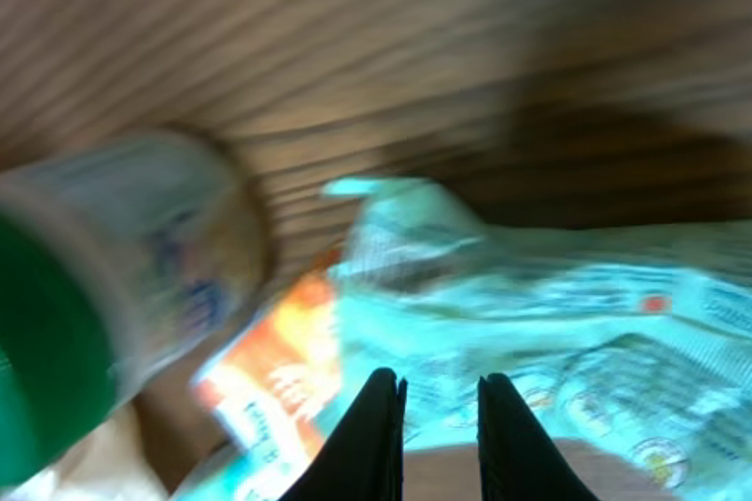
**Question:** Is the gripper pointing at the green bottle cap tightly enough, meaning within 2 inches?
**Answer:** No

